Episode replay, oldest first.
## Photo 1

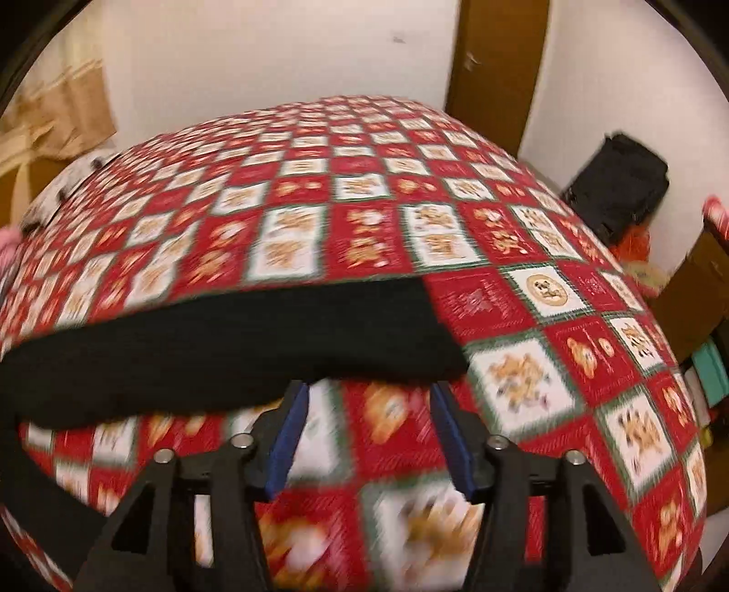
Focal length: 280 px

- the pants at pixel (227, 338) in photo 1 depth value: 227 millimeters
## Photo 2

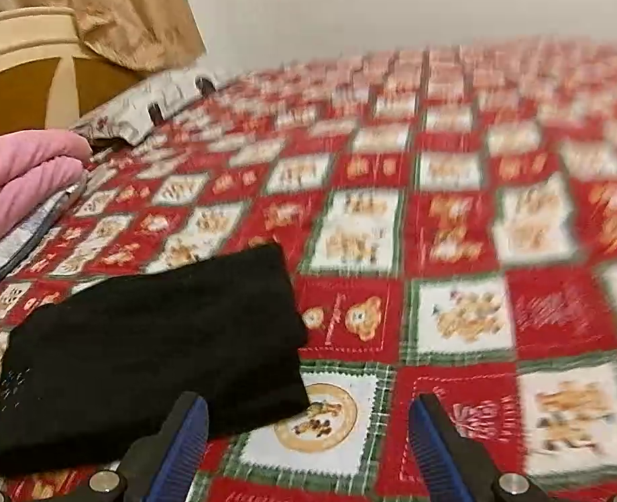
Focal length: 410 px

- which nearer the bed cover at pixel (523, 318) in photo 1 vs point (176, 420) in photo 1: point (176, 420) in photo 1
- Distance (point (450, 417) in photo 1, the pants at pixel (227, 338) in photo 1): 205 millimeters
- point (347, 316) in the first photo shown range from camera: 248 millimeters
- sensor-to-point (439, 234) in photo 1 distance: 346 millimeters
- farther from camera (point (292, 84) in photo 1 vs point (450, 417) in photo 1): point (292, 84) in photo 1
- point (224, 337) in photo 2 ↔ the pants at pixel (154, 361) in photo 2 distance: 54 millimeters
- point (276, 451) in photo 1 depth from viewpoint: 75 millimeters
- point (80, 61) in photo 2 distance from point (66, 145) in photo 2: 644 millimeters
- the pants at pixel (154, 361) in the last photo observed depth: 260 millimeters
